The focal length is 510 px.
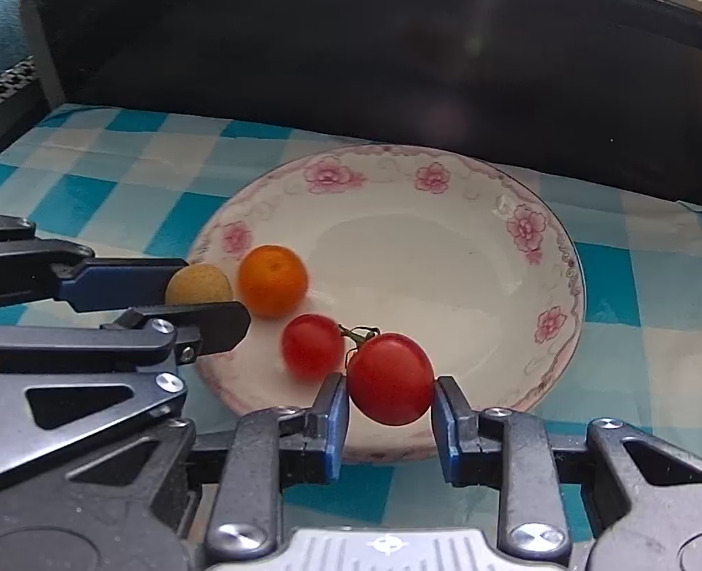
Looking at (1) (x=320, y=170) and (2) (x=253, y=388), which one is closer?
(2) (x=253, y=388)

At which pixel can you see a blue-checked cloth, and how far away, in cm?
[110,198], 30.8 cm

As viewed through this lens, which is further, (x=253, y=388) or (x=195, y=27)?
(x=195, y=27)

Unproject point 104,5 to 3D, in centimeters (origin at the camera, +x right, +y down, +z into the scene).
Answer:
(-18.6, -20.3, 30.0)

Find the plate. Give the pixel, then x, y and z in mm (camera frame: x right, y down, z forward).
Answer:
[546,232], at (93, -25, 228)

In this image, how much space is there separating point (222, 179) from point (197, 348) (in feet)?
0.616

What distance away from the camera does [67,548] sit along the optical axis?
0.049 m

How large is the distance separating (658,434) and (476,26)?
0.222 meters

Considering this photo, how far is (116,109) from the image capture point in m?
0.377

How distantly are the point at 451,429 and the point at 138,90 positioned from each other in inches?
14.56

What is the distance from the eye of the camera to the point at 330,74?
29.5 centimetres

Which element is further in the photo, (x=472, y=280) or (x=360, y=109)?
(x=360, y=109)

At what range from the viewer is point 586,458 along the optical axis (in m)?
0.084

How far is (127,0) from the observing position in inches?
11.52

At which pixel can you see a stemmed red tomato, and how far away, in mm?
(391, 379), 131 mm

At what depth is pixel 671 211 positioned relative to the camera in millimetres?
268

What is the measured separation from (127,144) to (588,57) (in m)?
0.318

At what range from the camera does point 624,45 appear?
0.705 ft

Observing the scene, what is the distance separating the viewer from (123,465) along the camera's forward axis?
7.9 centimetres

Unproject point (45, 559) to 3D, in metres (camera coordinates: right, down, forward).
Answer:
(-0.037, 0.033, 0.046)
